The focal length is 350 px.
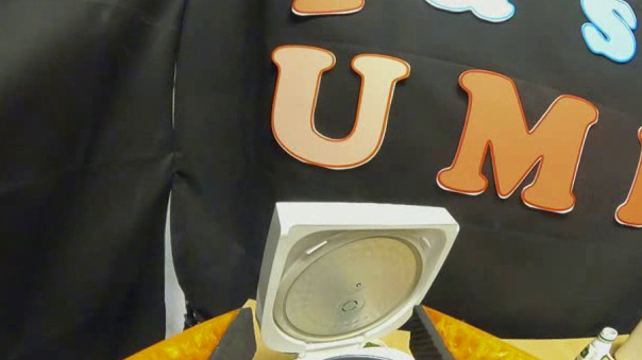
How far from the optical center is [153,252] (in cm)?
86.8

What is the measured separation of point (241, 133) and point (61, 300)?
666 mm

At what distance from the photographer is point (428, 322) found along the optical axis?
0.423 ft

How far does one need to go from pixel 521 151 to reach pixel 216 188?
789 millimetres

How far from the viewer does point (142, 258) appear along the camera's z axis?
32.38 inches

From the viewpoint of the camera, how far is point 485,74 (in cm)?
66.6

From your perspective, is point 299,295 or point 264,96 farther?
point 264,96

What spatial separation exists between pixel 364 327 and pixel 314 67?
2.109 feet

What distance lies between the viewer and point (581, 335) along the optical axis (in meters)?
0.69

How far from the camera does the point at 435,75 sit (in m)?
0.70

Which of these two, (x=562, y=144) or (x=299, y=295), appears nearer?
(x=299, y=295)

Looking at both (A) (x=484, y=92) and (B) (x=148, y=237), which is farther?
(B) (x=148, y=237)

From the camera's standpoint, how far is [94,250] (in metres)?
0.65

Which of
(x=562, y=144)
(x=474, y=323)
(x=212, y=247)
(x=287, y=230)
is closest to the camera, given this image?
(x=287, y=230)

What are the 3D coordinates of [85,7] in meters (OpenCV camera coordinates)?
(-0.497, -0.405, 0.495)

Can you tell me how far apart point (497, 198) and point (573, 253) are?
0.29m

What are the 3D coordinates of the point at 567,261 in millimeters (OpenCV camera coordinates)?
(631, 243, 685)

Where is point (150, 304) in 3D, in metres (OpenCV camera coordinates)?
(-0.510, 0.421, 0.862)

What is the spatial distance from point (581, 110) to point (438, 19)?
1.402 ft

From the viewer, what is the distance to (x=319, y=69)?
2.519ft

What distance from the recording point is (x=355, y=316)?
0.40 metres

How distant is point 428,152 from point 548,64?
396 mm

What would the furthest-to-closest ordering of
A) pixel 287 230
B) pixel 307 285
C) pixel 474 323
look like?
pixel 474 323 → pixel 307 285 → pixel 287 230
